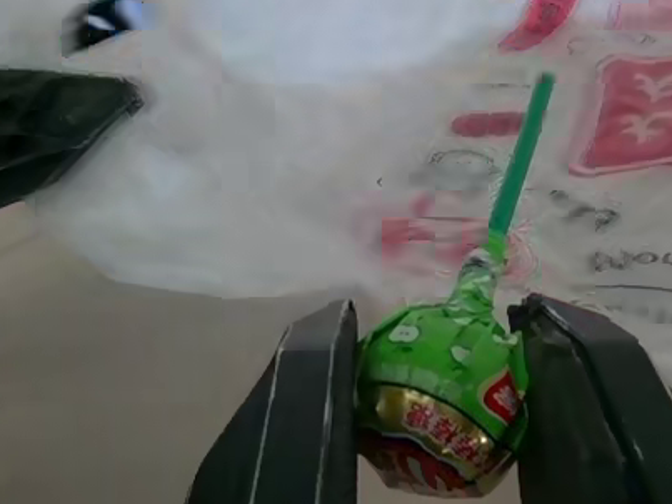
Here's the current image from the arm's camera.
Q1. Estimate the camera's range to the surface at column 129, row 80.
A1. 6.3 in

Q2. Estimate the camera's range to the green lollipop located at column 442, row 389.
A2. 3.1 in

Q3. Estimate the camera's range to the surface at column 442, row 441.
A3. 3.0 in

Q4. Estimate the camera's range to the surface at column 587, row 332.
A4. 2.9 in

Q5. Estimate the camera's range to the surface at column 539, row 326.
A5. 3.3 in

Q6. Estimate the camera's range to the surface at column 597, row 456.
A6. 2.4 in

